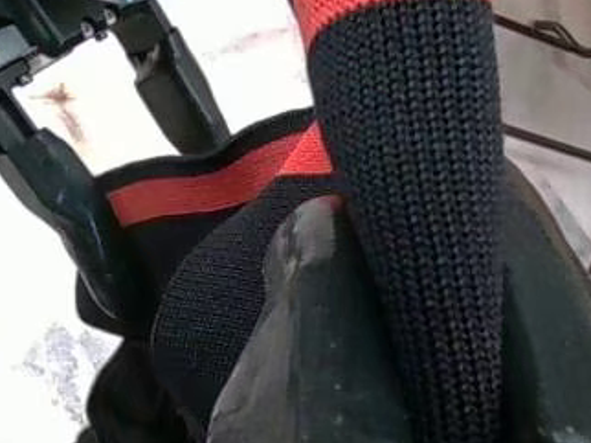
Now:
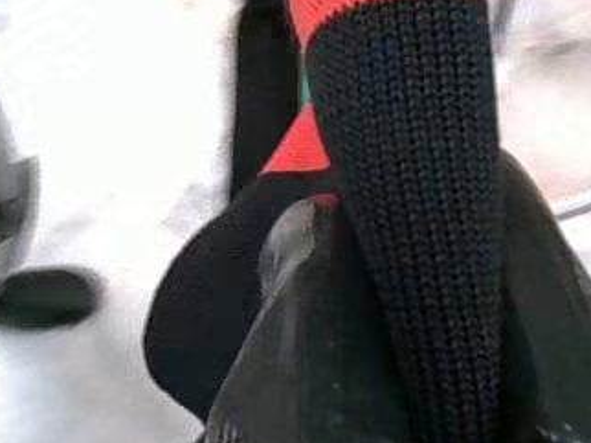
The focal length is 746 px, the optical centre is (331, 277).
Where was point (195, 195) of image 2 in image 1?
[55, 339]
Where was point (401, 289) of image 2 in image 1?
on the gripper
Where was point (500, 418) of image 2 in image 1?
on the gripper
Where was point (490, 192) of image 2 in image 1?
on the gripper
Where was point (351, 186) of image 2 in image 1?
on the gripper
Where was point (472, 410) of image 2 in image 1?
on the gripper
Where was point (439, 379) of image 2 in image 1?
on the gripper
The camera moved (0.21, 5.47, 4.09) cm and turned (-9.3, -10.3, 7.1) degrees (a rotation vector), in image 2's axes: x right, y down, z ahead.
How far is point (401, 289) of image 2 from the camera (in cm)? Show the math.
Same point in image 1: it moves with the camera, so can't triangulate
Depth by eye ≈ 5.9 cm
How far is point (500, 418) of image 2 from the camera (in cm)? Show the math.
Same point in image 1: it moves with the camera, so can't triangulate
Depth by eye ≈ 5.8 cm
